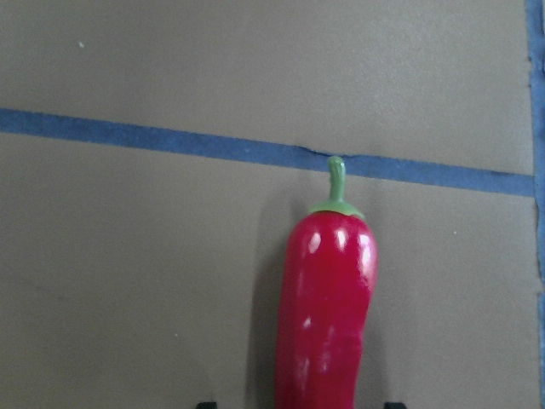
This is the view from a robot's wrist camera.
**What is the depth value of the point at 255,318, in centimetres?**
Approx. 15.5cm

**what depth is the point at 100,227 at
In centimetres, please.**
Approx. 15.6cm

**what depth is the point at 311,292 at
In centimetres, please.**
Approx. 13.3cm

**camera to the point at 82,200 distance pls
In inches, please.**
Approx. 6.2in

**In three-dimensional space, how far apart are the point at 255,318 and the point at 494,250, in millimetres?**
Approx. 107mm

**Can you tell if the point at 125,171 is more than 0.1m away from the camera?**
Yes

